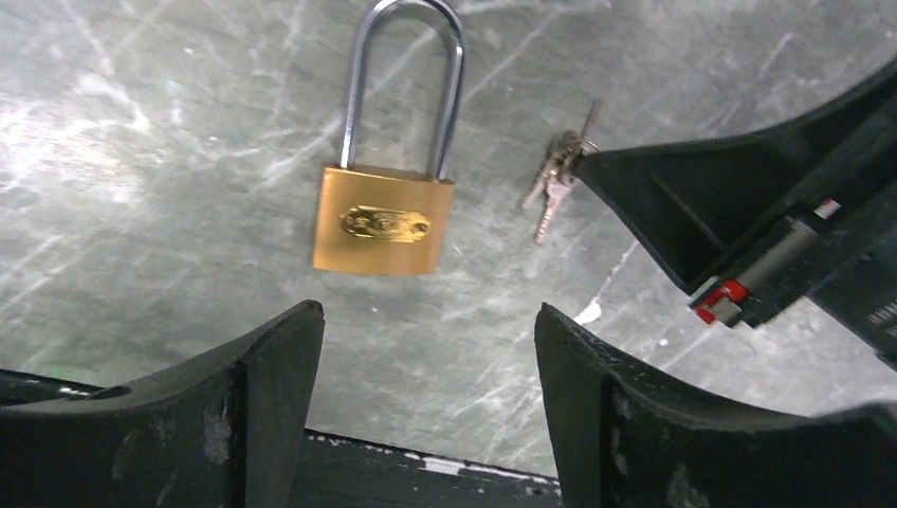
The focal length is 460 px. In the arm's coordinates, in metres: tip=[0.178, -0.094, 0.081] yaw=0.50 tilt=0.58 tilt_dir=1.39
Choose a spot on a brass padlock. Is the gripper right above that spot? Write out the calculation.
Brass padlock: at (383, 218)
Going straight down, the gripper lands at: (382, 243)
Gap right in the picture ≈ 0.000 m
Gap up in the picture ≈ 0.011 m
Picture right, in the arm's axes = (cos(yaw), sin(yaw)) = (cos(0.50), sin(0.50)) = (0.878, 0.479)
Picture up, in the arm's axes = (-sin(yaw), cos(yaw)) = (-0.479, 0.878)
Move = gap right · picture right + gap up · picture up = 0.000 · (0.878, 0.479) + 0.011 · (-0.479, 0.878) = (-0.005, 0.010) m
New position = tip + move = (0.178, -0.094) + (-0.005, 0.010) = (0.173, -0.084) m
Distance to move = √((-0.005)² + 0.010²) = 0.011 m
Lined up (within 0.02 m)? 0.011 < 0.02, so yes
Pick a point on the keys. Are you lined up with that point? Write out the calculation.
Keys: at (555, 180)
Going straight down, the gripper lands at: (382, 243)
Gap right in the picture ≈ 0.094 m
Gap up in the picture ≈ 0.015 m
Picture right, in the arm's axes = (cos(yaw), sin(yaw)) = (cos(0.50), sin(0.50)) = (0.878, 0.479)
Picture up, in the arm's axes = (-sin(yaw), cos(yaw)) = (-0.479, 0.878)
Move = gap right · picture right + gap up · picture up = 0.094 · (0.878, 0.479) + 0.015 · (-0.479, 0.878) = (0.075, 0.058) m
New position = tip + move = (0.178, -0.094) + (0.075, 0.058) = (0.253, -0.036) m
Distance to move = √(0.075² + 0.058²) = 0.095 m
Lined up (within 0.02 m)? 0.095 ≥ 0.02, so no
